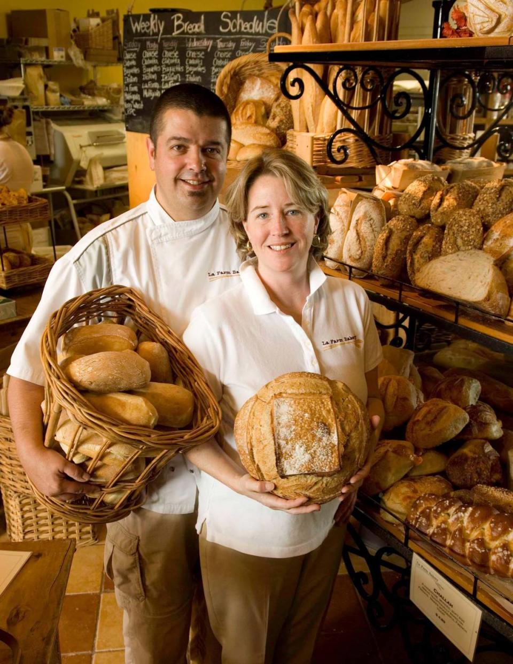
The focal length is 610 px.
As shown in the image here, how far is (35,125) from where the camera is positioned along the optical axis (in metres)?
6.12

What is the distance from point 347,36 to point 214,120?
3.38 ft

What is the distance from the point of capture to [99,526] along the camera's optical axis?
2814 millimetres

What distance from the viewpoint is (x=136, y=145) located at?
14.1 feet

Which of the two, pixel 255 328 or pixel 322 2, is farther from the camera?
pixel 322 2

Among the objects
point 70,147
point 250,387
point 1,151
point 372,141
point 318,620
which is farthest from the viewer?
point 70,147

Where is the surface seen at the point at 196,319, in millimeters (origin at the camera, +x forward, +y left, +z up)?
(1436, 141, 30)

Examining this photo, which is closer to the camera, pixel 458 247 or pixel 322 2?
pixel 458 247

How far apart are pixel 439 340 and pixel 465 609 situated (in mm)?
1435

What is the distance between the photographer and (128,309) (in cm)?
149

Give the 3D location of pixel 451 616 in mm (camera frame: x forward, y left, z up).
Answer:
(1385, -444, -649)

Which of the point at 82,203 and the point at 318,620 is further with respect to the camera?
the point at 82,203

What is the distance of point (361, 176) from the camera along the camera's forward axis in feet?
7.82

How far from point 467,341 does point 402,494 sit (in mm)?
914

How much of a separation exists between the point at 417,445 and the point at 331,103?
4.80 feet

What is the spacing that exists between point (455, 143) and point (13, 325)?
2.00 meters

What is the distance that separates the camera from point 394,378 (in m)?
1.89

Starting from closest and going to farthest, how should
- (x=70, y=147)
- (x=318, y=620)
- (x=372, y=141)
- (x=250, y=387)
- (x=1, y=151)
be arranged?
(x=250, y=387)
(x=318, y=620)
(x=372, y=141)
(x=1, y=151)
(x=70, y=147)

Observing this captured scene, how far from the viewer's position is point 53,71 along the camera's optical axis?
261 inches

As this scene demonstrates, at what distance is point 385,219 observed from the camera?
69.2 inches

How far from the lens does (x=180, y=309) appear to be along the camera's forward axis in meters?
1.62

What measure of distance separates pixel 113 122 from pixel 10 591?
6.38 metres

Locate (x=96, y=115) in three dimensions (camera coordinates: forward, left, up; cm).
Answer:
(691, 182, 247)
